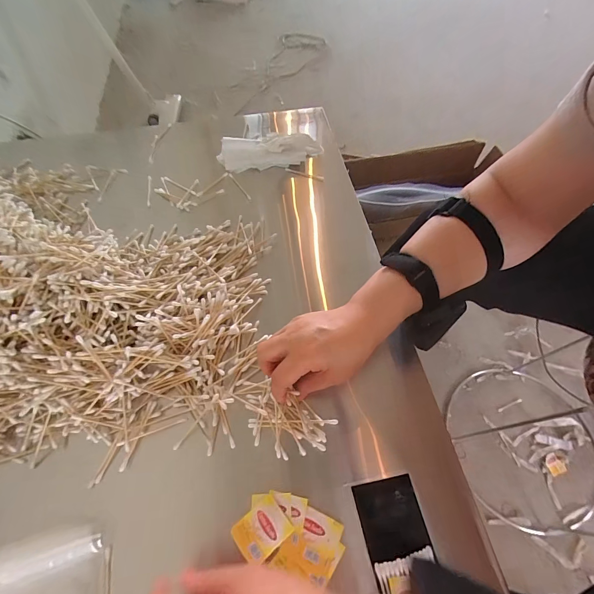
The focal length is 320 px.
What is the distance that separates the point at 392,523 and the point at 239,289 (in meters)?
0.310

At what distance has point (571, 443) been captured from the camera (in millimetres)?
730

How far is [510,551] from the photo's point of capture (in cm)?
63.7

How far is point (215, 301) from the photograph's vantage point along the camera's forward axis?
1.287 ft

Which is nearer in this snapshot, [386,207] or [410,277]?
[410,277]

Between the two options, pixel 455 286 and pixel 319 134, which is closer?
pixel 455 286

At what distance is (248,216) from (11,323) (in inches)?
15.05

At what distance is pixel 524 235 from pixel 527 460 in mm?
656

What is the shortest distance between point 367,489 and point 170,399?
0.233 m

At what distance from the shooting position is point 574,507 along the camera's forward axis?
2.227ft

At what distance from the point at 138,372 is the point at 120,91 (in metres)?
1.389

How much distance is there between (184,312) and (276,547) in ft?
0.861

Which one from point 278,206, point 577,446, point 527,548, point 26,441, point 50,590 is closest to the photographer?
point 50,590

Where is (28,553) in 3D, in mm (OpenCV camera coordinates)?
(-238, 228, 280)

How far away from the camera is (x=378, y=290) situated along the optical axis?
33.6 cm

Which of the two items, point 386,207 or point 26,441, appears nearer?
point 26,441

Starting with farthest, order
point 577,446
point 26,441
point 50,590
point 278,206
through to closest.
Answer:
1. point 577,446
2. point 278,206
3. point 26,441
4. point 50,590

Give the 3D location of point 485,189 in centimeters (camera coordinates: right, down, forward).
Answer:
(20.0, -11.4, 33.5)

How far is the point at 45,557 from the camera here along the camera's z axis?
0.282 metres

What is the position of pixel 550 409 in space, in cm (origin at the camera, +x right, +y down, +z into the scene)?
(63.2, 28.0, 78.8)

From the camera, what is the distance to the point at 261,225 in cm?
48.9

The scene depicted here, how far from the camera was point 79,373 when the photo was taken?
331 millimetres

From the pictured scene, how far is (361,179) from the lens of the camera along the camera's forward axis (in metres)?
0.686
